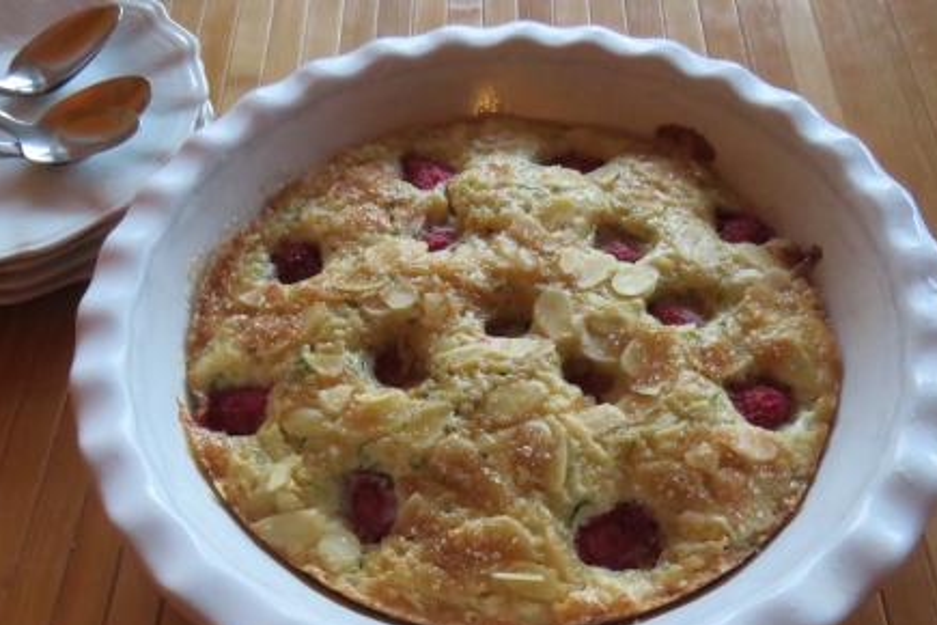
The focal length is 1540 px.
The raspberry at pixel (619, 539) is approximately 2.4 centimetres in width.
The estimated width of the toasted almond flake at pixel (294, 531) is 1.2 centimetres.
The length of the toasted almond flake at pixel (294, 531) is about 2.1 centimetres.
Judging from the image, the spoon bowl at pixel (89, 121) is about 5.2 centimetres long.
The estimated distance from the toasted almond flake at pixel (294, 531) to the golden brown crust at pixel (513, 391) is 7.8 centimetres.
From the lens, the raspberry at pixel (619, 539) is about 45.2 centimetres away.
